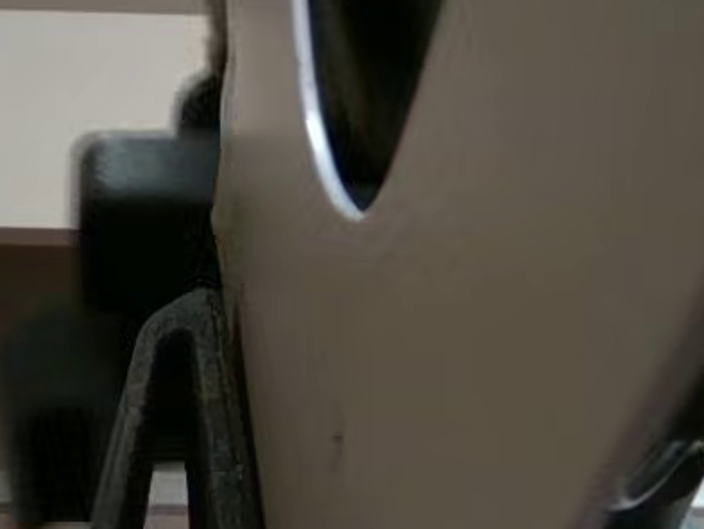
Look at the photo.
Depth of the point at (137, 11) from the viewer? Approximately 145.7 cm.
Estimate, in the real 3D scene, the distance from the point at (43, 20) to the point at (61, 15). Approximately 2.5 cm.
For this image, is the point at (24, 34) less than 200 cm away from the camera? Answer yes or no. Yes.
